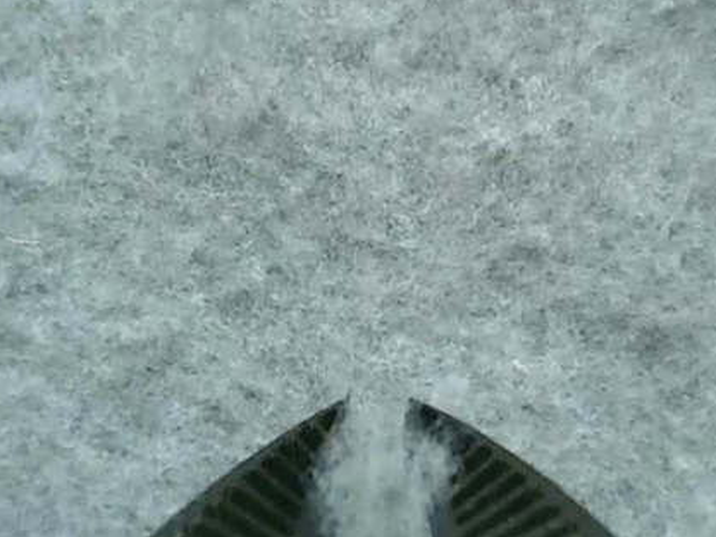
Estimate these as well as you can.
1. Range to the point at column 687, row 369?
I'd say 133 millimeters.
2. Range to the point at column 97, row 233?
I'd say 143 millimeters.
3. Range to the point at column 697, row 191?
I'd say 138 millimeters.
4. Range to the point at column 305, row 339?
I'd say 138 millimeters.
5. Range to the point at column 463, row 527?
I'd say 101 millimeters.
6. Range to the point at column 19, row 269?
I'd say 143 millimeters.
